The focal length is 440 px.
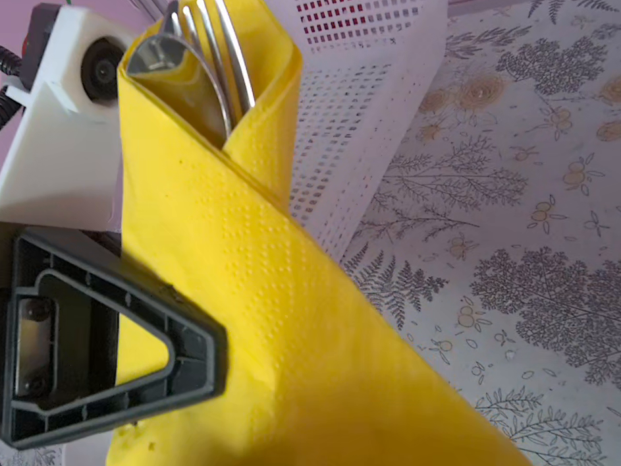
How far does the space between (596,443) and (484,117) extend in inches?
10.73

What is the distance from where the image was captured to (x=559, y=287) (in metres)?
0.373

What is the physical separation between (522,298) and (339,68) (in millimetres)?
356

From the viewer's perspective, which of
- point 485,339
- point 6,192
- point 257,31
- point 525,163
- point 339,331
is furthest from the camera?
point 525,163

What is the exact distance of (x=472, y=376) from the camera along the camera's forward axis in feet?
1.193

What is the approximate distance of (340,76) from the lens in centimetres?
60.4

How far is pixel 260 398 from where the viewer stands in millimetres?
95

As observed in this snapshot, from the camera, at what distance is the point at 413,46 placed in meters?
0.424

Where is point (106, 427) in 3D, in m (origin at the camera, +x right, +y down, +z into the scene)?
(-0.056, 0.050, 0.110)

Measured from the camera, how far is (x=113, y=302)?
0.363ft

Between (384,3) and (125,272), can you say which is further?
(384,3)

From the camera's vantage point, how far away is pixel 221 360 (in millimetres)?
99

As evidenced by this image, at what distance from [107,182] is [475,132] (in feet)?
1.282

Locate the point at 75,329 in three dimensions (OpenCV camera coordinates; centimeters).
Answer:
(-7.4, 2.9, 12.6)

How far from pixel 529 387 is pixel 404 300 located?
105 mm

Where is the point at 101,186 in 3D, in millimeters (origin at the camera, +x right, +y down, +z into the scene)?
(-82, -17, 160)

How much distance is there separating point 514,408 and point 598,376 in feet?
0.166

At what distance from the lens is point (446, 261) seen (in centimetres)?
41.8

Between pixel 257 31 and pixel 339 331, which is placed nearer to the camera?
pixel 339 331

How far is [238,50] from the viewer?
111 mm

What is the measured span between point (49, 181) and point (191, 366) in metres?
0.094

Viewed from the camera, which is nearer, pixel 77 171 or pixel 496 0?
pixel 77 171

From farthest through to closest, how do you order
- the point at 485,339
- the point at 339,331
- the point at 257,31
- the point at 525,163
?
1. the point at 525,163
2. the point at 485,339
3. the point at 257,31
4. the point at 339,331
